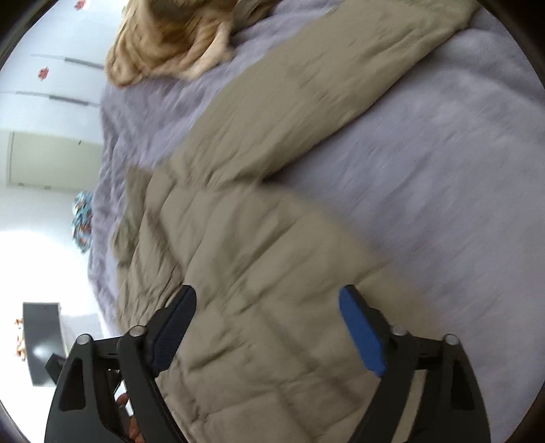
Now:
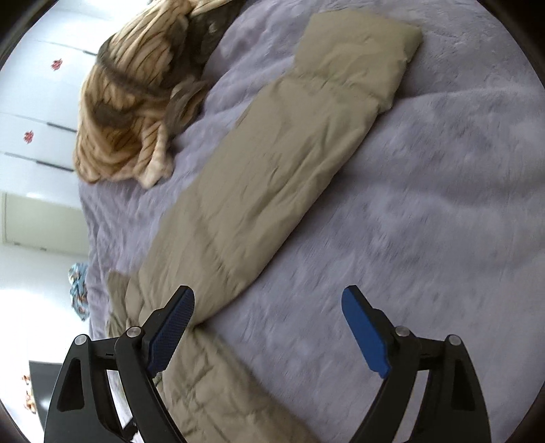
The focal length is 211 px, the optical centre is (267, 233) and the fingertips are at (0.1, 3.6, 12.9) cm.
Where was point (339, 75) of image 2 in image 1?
[424, 2]
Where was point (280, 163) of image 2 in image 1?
[387, 31]
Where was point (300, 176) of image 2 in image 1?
[408, 41]
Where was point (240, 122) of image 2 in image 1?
[334, 11]
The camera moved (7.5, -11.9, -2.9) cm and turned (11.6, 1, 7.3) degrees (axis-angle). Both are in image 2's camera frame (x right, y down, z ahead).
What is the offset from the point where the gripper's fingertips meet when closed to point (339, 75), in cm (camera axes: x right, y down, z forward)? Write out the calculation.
Match in image 1: (424, 2)
Lens distortion: too large to triangulate
Estimated depth ≈ 14.0 cm
Right of the camera ≈ 6.4 cm
Down from the camera ≈ -14.0 cm
Offset = (right, down, depth) - fingertips = (6.4, -14.0, 14.0) - (0.1, 3.6, 12.9) = (6.3, -17.6, 1.1) cm
Between the fingers? no
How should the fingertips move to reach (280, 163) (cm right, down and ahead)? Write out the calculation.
Match in image 1: (387, 31)
Lens distortion: too large to triangulate
Estimated depth ≈ 16.4 cm
Right of the camera ≈ 1.1 cm
Down from the camera ≈ -5.7 cm
Offset = (right, down, depth) - fingertips = (1.1, -5.7, 16.4) - (0.1, 3.6, 12.9) = (1.0, -9.3, 3.5) cm
Between the fingers? no
